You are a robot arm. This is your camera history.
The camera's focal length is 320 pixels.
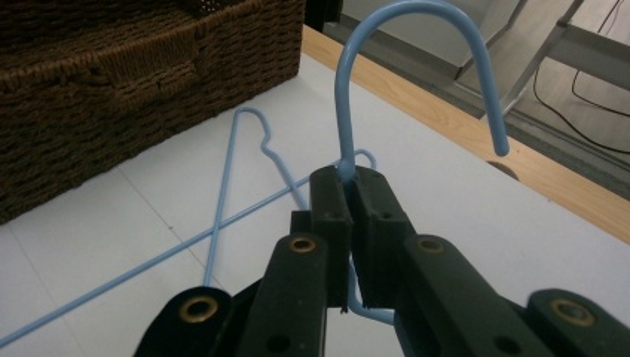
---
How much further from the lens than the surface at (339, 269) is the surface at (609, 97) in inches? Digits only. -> 65.5
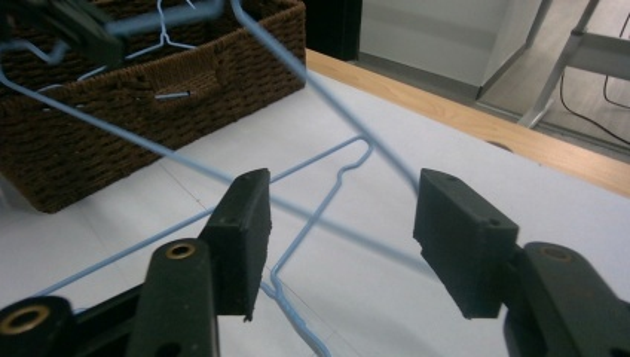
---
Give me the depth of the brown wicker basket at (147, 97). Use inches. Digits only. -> 13.3
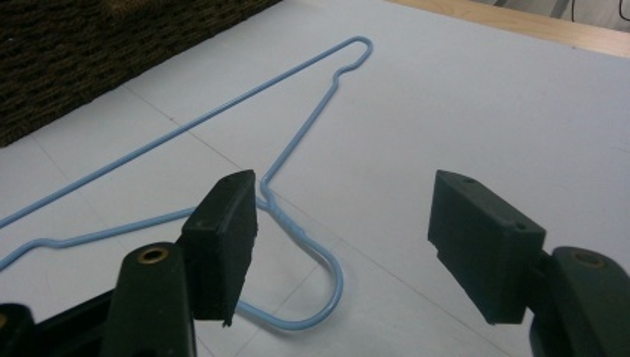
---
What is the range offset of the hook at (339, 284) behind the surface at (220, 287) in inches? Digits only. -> 4.2
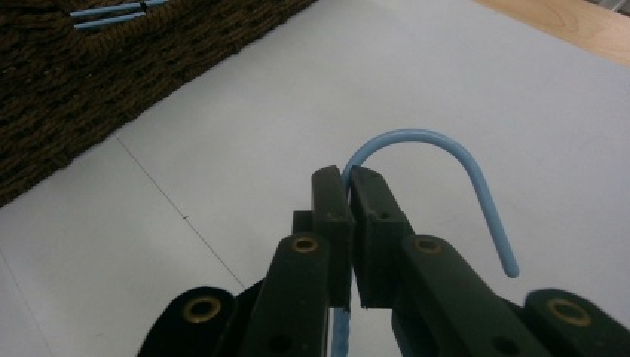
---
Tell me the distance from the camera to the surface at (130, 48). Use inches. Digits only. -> 8.2
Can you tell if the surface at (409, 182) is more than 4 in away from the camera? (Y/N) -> Y.
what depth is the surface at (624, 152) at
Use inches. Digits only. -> 8.1
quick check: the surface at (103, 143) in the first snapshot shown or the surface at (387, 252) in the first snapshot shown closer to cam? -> surface at (387, 252) in the first snapshot shown
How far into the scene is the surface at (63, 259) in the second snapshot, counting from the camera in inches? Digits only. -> 11.4
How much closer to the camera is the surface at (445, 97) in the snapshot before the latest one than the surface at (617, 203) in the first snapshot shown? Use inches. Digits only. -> 4.2
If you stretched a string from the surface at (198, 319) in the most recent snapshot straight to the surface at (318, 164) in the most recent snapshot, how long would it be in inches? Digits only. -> 6.4
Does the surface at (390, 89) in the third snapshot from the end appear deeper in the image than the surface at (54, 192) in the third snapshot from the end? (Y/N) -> Y.
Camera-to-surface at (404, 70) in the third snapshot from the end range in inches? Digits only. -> 70.6
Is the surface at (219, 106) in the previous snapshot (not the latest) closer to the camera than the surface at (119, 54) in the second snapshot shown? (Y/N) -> N.
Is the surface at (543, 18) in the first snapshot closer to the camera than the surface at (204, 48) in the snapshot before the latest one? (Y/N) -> N.
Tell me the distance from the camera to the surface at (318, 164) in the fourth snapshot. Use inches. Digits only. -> 8.4
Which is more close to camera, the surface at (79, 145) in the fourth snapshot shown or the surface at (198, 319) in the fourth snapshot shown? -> surface at (198, 319) in the fourth snapshot shown
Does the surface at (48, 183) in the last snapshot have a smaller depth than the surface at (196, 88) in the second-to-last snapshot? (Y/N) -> Y.
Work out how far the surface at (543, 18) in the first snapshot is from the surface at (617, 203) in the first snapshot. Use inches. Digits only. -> 101.8
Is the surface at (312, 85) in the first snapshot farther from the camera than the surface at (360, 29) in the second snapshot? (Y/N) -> N.
